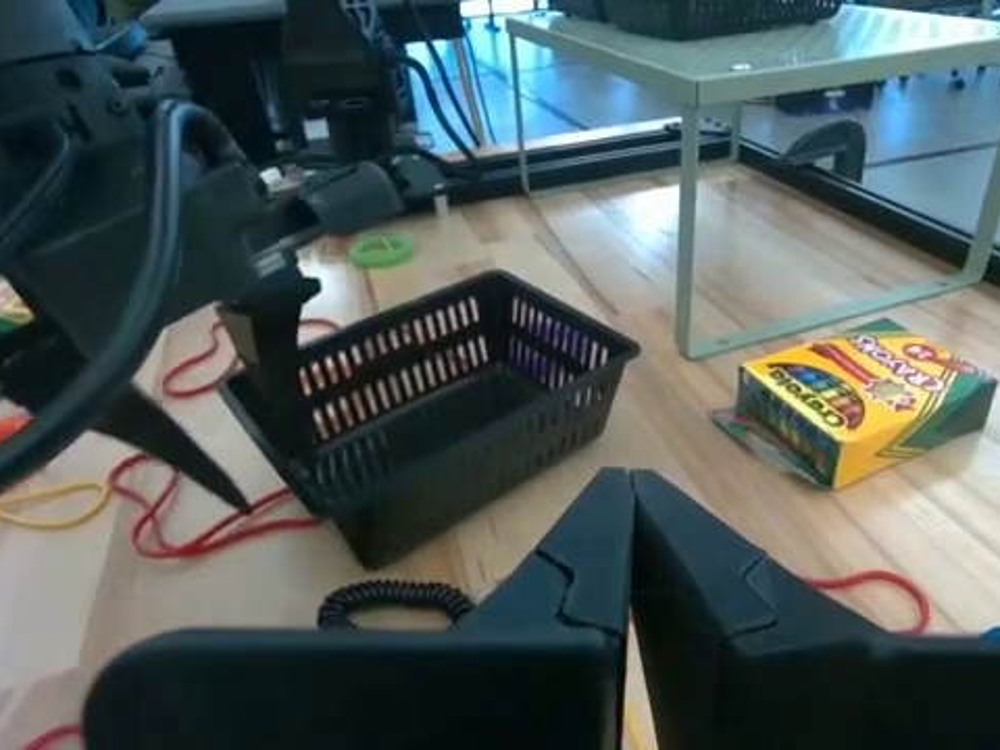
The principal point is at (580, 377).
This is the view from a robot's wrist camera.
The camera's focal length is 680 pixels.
Output the position of the black coil relative to the camera: x, y, z in m, axes x right, y down, z forward.

(-0.078, 0.081, 0.257)

